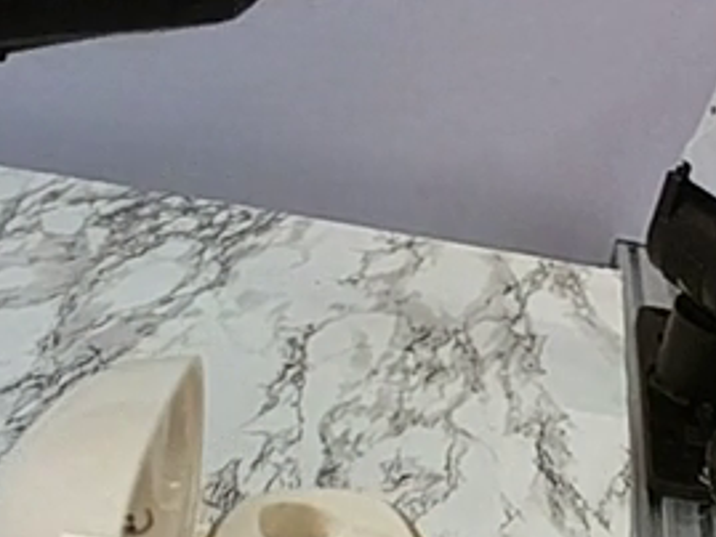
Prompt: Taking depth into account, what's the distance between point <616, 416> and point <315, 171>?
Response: ~36 cm

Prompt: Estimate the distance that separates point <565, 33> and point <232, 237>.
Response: ~31 cm

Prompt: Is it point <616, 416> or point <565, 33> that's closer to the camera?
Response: Point <616, 416>

